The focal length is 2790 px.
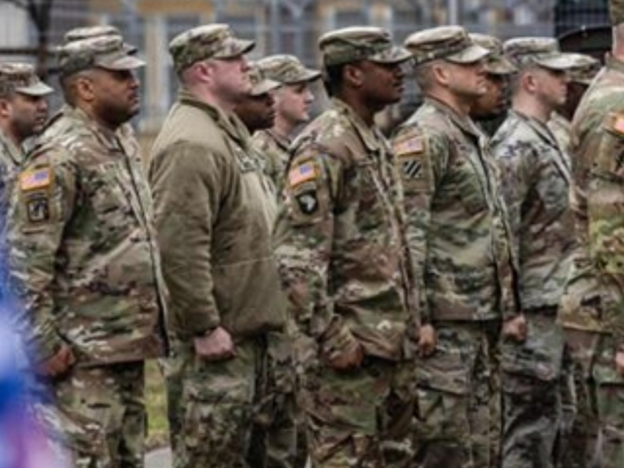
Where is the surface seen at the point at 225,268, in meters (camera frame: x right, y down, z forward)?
(-0.28, 0.11, 9.03)

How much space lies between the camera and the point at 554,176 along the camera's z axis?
10897 millimetres

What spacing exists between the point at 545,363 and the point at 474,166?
1595 millimetres

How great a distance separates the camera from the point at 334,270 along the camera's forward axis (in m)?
8.33

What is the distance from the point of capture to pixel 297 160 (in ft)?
27.2

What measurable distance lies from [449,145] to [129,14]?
49.3ft

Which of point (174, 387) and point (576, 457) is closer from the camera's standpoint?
point (174, 387)

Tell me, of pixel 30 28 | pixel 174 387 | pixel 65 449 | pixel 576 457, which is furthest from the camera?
pixel 30 28

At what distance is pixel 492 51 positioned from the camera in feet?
32.9

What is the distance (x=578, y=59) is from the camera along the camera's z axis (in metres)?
11.5

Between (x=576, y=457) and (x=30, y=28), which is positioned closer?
(x=576, y=457)

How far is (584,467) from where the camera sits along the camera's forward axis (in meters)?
11.3

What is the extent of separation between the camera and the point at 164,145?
8840 millimetres

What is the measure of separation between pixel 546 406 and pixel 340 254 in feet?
9.05

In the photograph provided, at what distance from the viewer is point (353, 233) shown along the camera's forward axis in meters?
8.31

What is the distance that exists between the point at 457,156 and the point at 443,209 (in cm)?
20

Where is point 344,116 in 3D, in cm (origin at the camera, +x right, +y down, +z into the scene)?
(10, -36, 843)

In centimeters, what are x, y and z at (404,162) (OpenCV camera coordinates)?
(31, -24, 924)

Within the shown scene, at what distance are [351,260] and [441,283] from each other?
993 millimetres

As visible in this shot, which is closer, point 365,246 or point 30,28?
point 365,246

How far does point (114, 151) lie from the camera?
8.22 metres

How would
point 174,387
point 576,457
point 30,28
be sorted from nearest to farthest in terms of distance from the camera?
point 174,387 → point 576,457 → point 30,28

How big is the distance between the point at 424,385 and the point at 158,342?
1124mm
